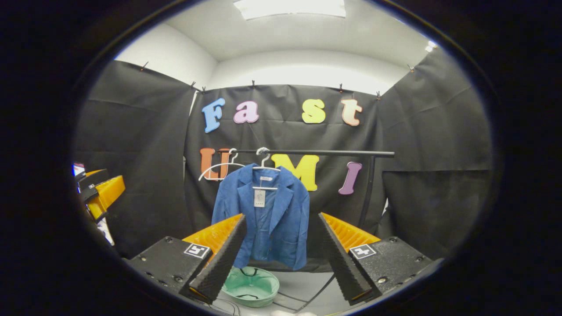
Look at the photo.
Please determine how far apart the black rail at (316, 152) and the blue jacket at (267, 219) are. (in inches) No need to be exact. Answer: ~17 in.
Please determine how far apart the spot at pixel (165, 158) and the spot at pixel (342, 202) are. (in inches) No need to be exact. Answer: ~60 in.
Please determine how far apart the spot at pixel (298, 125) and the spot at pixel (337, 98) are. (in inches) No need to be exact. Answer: ~20 in.
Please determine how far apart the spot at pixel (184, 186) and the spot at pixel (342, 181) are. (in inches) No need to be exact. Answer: ~56 in.
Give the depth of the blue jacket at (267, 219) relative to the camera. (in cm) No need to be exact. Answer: ~62 cm.
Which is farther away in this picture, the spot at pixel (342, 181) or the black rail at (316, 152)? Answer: The spot at pixel (342, 181).
